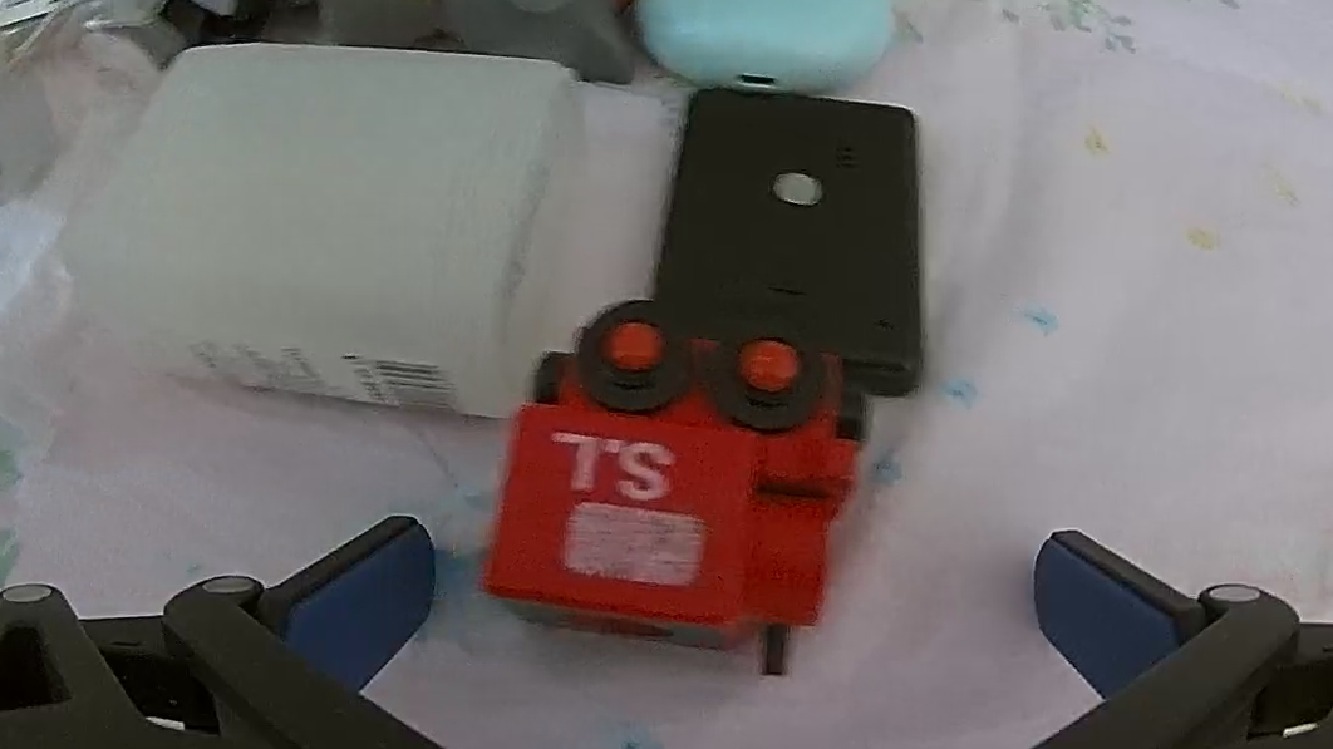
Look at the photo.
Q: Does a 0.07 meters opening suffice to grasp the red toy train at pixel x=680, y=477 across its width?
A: yep
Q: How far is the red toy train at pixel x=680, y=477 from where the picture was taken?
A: roughly 13.1 centimeters
